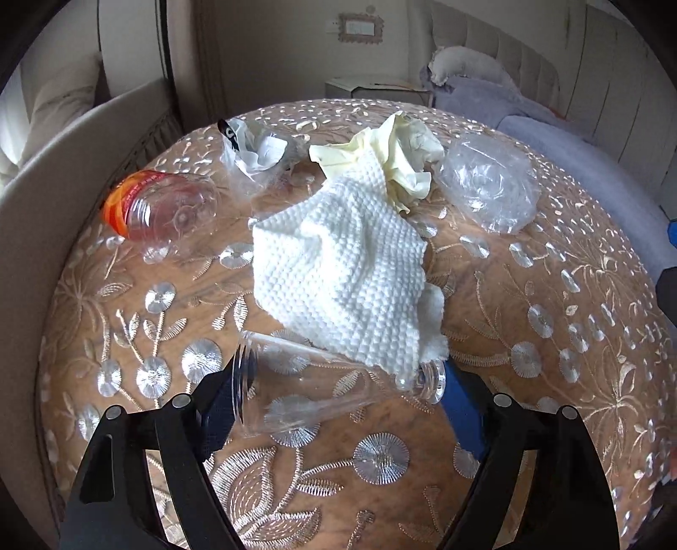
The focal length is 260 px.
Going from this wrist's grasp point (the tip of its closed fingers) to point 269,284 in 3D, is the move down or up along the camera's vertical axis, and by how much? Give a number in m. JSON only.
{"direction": "up", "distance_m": 0.034}

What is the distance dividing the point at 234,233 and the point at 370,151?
110 millimetres

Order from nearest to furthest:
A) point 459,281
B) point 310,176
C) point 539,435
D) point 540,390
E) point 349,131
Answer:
point 539,435 < point 540,390 < point 459,281 < point 310,176 < point 349,131

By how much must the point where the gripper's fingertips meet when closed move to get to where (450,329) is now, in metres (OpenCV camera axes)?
(0.061, -0.009, 0.003)

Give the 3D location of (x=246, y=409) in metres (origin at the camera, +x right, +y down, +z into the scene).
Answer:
(-0.043, 0.058, 0.104)

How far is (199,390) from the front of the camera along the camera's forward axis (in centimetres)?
7.5

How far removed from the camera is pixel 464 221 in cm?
19.1

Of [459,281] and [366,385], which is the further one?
[459,281]

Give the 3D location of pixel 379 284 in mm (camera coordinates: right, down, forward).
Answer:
(18, 1, 117)

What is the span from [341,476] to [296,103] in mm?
519

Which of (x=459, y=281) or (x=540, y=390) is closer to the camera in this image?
(x=540, y=390)

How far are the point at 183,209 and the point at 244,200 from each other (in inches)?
2.31

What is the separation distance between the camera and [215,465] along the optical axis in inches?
3.41

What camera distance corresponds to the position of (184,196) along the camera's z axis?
0.151 meters

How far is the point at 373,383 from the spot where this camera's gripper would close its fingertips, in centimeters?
2.6

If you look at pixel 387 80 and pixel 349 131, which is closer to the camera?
pixel 349 131

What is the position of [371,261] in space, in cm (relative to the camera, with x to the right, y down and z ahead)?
(1.5, -1.0, 12.5)

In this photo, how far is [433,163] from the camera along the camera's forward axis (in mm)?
188

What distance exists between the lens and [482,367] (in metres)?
0.119

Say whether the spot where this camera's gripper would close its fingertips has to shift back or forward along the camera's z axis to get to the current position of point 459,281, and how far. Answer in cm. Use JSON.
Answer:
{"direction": "forward", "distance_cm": 2.3}

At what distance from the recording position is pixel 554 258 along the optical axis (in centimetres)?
17.3

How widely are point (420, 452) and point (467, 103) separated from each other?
1.327 meters

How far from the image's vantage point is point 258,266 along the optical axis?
0.133m

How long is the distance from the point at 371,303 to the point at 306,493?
0.293 feet

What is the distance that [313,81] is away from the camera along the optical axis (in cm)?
111.6

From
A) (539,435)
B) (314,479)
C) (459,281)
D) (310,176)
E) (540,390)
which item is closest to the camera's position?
(539,435)

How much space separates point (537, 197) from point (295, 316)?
0.636 ft
